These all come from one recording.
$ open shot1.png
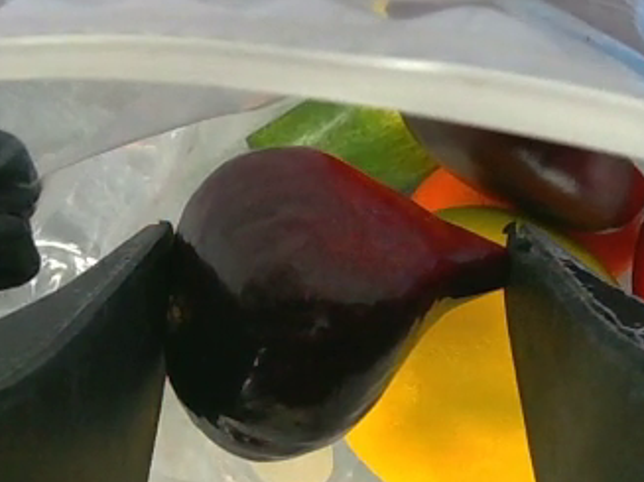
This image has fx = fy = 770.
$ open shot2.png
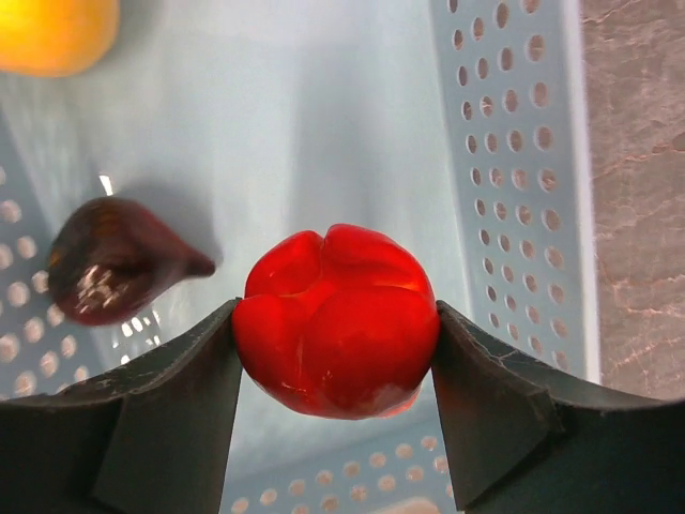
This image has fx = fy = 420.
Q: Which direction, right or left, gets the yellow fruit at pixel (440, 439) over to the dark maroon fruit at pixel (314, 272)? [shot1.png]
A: left
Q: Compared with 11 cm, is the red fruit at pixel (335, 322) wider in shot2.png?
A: no
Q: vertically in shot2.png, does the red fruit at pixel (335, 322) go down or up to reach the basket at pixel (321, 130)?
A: up
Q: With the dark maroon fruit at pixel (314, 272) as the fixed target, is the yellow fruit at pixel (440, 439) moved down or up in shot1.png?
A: up
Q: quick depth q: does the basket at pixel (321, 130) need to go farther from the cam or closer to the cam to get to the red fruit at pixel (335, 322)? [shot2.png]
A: closer
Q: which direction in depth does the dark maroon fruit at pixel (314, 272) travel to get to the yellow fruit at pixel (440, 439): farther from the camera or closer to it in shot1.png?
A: farther
